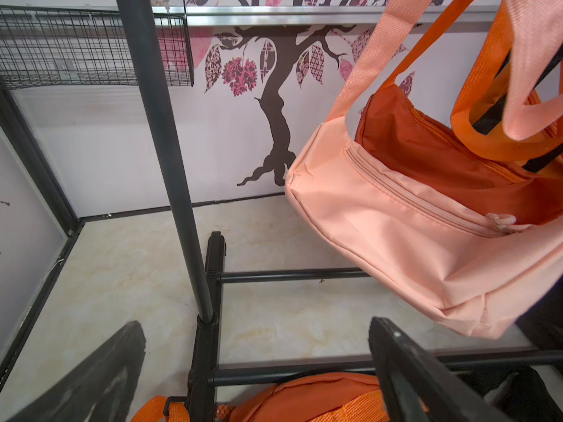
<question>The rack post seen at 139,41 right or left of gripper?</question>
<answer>left</answer>
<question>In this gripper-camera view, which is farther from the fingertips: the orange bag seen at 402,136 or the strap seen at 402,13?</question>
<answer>the orange bag</answer>
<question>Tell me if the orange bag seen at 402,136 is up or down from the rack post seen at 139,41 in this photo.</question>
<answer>down</answer>
